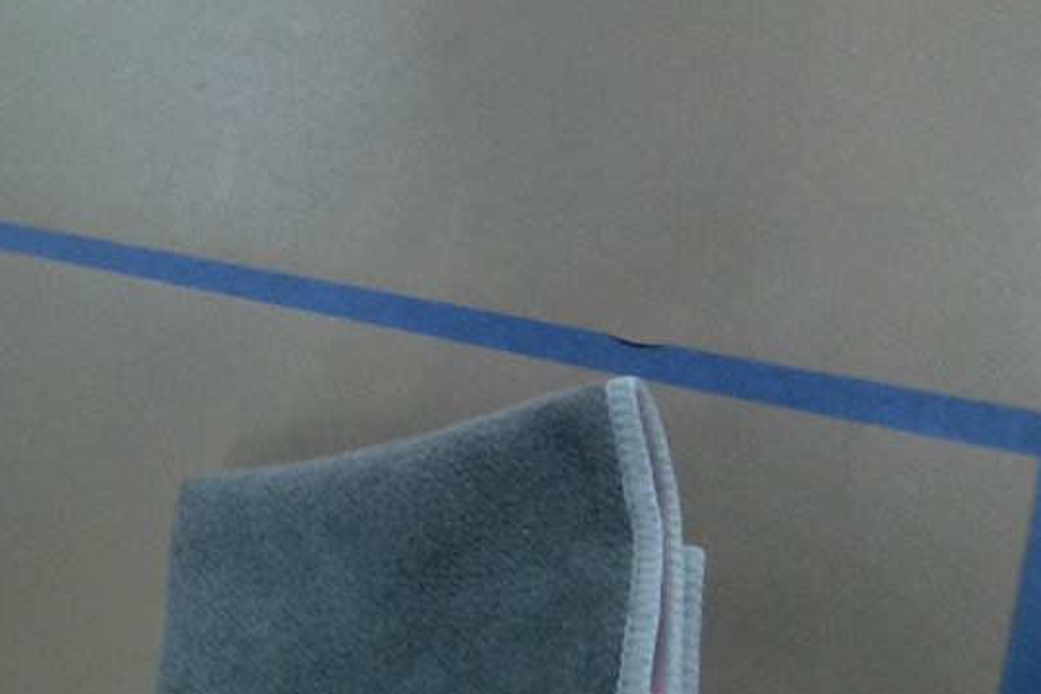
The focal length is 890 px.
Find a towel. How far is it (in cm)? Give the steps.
Location: (431, 634)
Endpoints: (165, 620), (698, 620)
Size in pixels = 698 - 165 = 533 px
Real size ≈ 13.1 cm
Depth = focal length · real size / size in pixels = 890 · 13.1 / 533 = 21.9 cm
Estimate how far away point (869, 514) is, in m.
0.20
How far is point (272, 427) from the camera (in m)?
0.25
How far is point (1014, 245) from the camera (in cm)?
20.6
